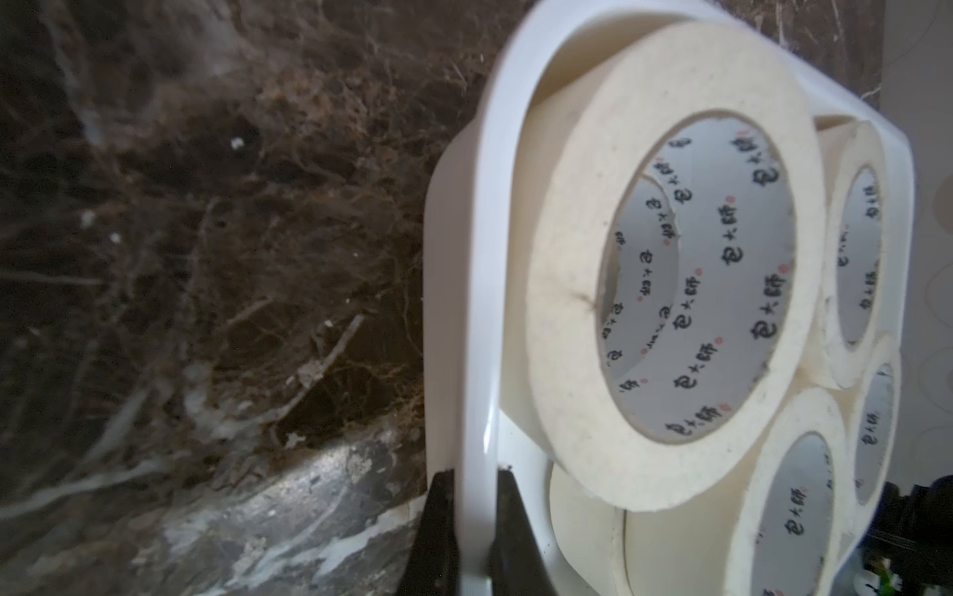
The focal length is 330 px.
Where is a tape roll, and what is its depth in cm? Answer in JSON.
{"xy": [851, 150], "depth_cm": 13.4}
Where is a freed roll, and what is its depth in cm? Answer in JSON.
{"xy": [752, 539], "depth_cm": 12.0}
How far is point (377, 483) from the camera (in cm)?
13.0
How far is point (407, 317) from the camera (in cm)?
13.1
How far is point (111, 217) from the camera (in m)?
0.088
